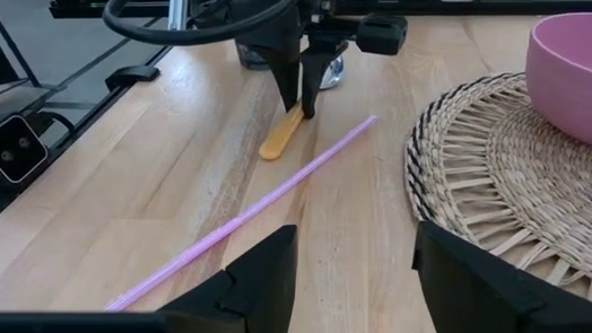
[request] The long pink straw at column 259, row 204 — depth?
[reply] 27.5cm.
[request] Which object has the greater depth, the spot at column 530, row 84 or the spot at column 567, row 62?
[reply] The spot at column 530, row 84.
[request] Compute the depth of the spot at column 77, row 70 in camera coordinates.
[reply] 256.0cm.
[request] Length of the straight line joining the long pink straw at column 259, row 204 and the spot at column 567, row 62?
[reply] 24.2cm.
